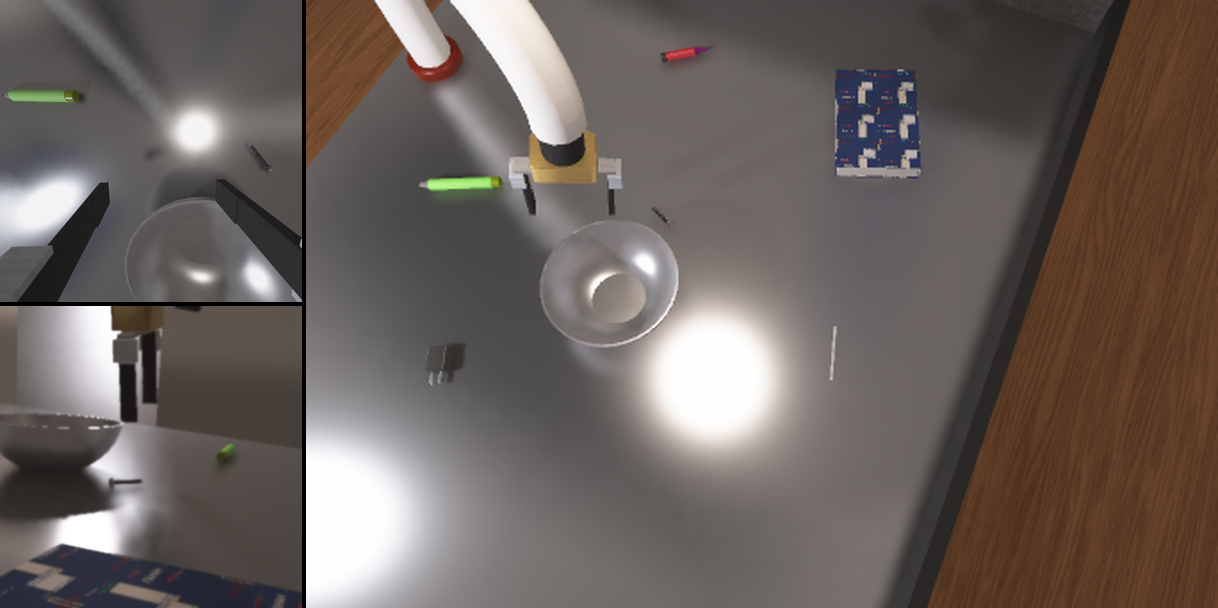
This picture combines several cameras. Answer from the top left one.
Depth estimate for point (42,52), please. Report lengths in centimeters. Point (42,52) sits about 23.7cm away.
Measure how far the marker located at (43,95) and the bowl located at (198,258) are from each other. Report lengths in centimeters. It's about 34.4cm.
I need to know: is the bowl located at (198,258) over 44cm from the camera? Write 1 for yes and 0 for no. 0
So how far away from us is the marker located at (43,95) in this picture? Report lengths in centimeters. Estimated at 23.0cm.
Compare point (126,289) with point (167,106): which one is closer to the camera? point (167,106)
Of the two, point (30,125) and the bolt located at (261,159), which is closest to the camera? The bolt located at (261,159) is closest.
I'd like the distance from the camera to point (39,25). Report lengths in centimeters. Maybe 23.1cm.
How far are point (42,52) and the bolt located at (261,159) from each other? Report lengths in centimeters. Approximately 35.3cm.
